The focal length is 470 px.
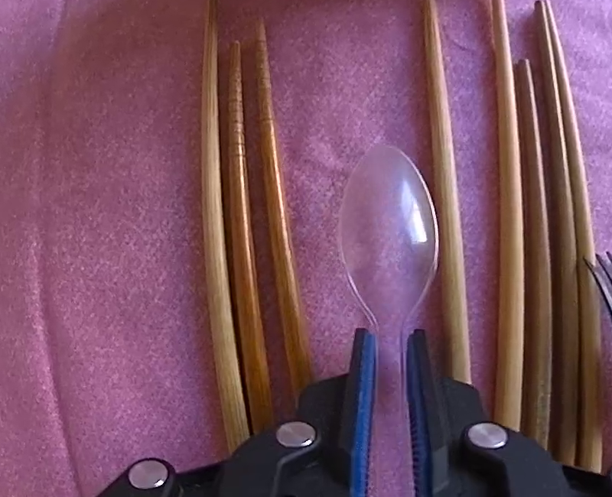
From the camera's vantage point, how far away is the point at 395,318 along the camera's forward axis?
0.13 meters

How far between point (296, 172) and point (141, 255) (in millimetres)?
56

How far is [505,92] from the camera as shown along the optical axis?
5.49 inches

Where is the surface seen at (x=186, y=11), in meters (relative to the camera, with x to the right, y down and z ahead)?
(-0.048, -0.088, 0.158)

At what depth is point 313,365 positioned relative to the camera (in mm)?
134

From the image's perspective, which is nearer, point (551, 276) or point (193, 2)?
point (551, 276)

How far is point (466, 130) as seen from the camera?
14.2cm

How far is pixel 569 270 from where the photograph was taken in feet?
0.42

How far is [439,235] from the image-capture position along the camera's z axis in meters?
0.14

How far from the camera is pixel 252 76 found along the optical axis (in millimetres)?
150

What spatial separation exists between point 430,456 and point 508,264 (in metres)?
0.07

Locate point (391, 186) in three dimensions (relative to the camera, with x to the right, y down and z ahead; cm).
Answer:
(2.5, -1.9, 13.9)

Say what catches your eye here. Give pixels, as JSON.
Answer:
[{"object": "clear plastic spoon", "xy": [389, 230]}]

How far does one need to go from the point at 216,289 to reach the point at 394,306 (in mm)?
52

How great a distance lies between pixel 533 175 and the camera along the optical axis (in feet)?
0.44

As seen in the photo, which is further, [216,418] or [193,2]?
[193,2]

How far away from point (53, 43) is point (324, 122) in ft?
0.40
